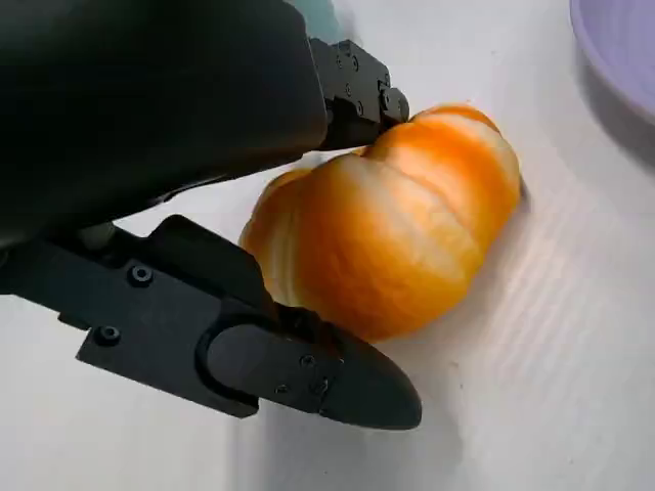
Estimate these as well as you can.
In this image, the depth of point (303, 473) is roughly 143 mm.
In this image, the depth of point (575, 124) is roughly 146 mm.
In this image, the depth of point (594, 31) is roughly 129 mm.
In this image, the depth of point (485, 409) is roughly 119 mm.
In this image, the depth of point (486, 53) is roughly 188 mm.
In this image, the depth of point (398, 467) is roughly 126 mm.
